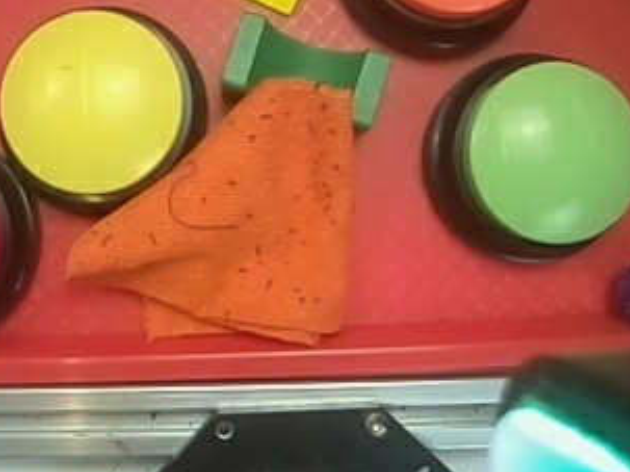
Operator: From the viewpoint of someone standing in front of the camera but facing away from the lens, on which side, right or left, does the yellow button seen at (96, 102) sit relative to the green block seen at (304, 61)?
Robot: Left
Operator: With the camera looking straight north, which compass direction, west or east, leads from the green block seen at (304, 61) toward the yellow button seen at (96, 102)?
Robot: West
